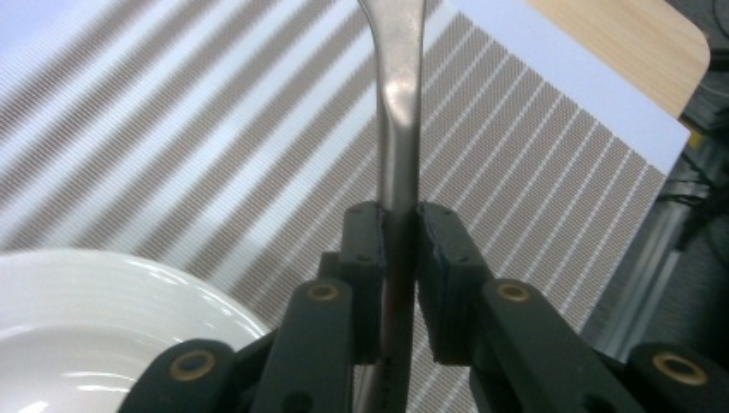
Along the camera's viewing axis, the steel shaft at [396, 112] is 3.2 inches out.
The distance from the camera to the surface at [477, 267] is 2.8 inches.
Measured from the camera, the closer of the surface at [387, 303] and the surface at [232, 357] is the surface at [232, 357].
